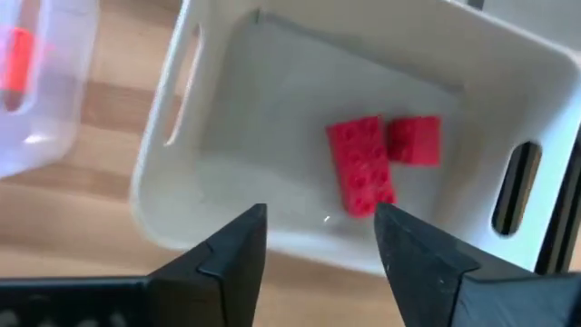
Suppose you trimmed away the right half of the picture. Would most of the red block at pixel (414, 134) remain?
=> no
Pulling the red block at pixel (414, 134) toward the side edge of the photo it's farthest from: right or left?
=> left
